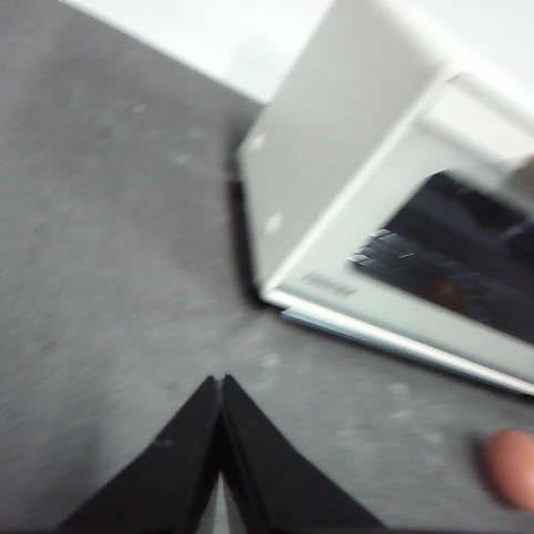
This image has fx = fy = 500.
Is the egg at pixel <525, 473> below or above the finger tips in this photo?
below
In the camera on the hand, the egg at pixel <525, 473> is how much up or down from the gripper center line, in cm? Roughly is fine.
20 cm down
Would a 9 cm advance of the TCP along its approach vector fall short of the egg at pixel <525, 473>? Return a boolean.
true
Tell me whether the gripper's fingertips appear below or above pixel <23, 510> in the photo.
above
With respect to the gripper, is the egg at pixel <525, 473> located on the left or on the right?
right
